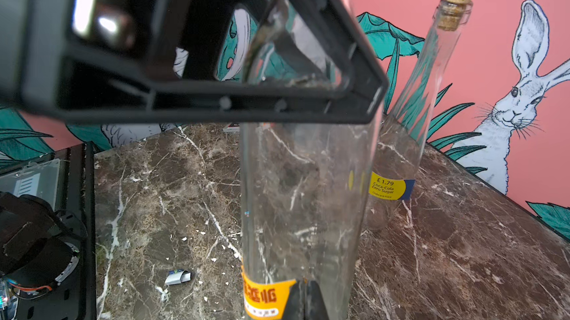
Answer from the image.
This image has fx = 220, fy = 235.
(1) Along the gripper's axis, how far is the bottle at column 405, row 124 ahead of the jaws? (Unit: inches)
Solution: About 8.0 inches, forward only.
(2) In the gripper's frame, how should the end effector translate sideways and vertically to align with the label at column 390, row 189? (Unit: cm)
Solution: It's 12.4 centimetres to the right and 8.5 centimetres down in the gripper's frame.
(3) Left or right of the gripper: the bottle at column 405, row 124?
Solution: Going by the photo, right.
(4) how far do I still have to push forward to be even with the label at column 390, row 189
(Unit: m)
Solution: Roughly 0.209 metres.
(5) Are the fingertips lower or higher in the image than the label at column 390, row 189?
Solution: In the image, the fingertips appear lower than the label at column 390, row 189.
